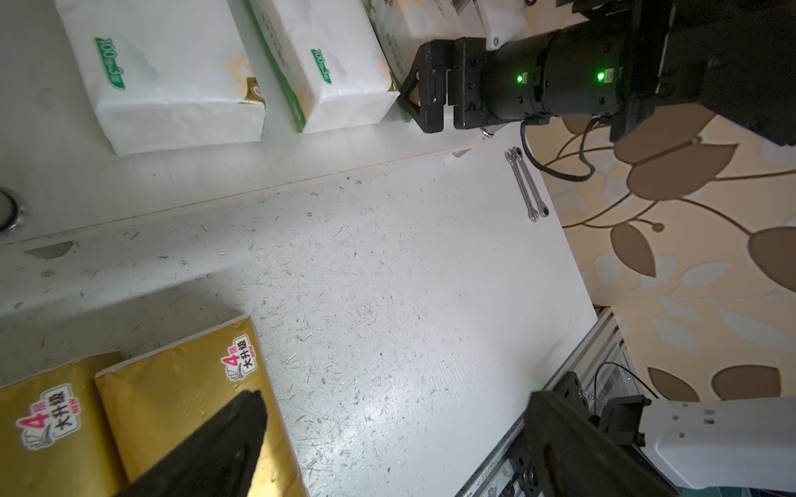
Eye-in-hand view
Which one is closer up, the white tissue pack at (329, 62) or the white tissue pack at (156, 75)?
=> The white tissue pack at (156, 75).
